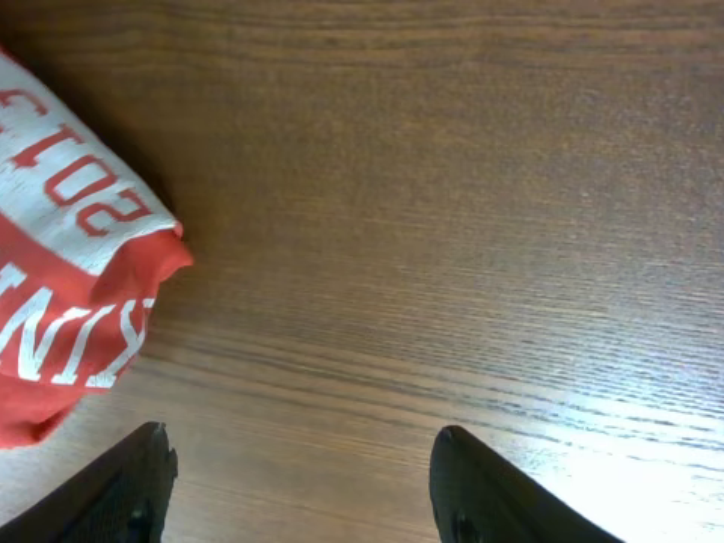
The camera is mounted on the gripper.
(1) Work out how far left or right the fabric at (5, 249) is from the claw. Use a full sentence.
Solution: Centering the tool tip on the fabric calls for a sideways translation of 0.111 m left.
(2) In the wrist camera's image, what's the vertical gap between the fabric and the gripper's pointing direction? Use a full sentence.
Solution: In the gripper's frame, the fabric sits relative to its pointing line, up or down, at 0.003 m up.
(3) What depth does the camera see the fabric at? Use a full sentence.
Solution: In this image, the depth of the fabric is roughly 0.181 m.
